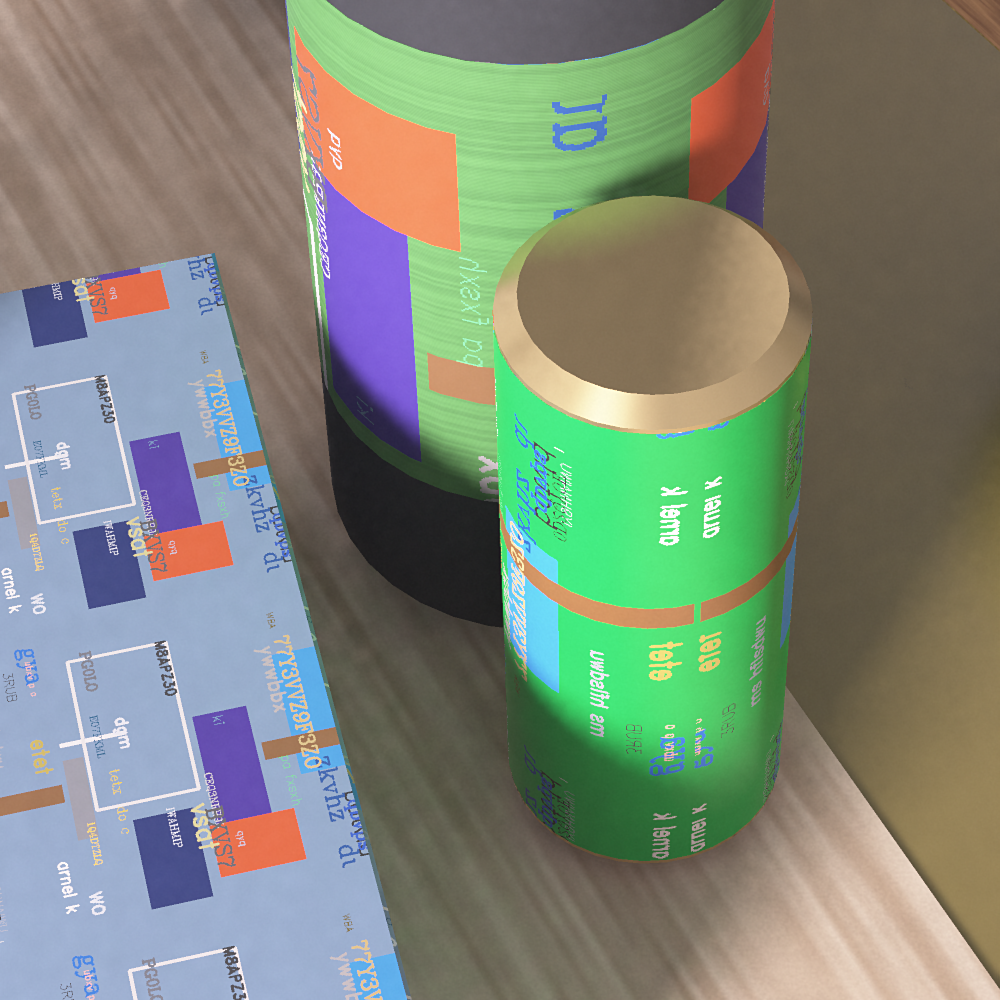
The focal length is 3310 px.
- Where along the depth axis is the can at (648, 519), counting from the camera?
Options: 30.7 cm | 98.2 cm | 17.1 cm | 54.9 cm
- 54.9 cm
- Where along the depth axis is pixel (971, 238), counting from the camera?
Options: 276.4 cm | 142.8 cm | 73.8 cm
- 73.8 cm
- Where along the depth axis is pixel (633, 946), counting from the camera?
Options: 62.2 cm | 13.1 cm | 28.5 cm
- 62.2 cm
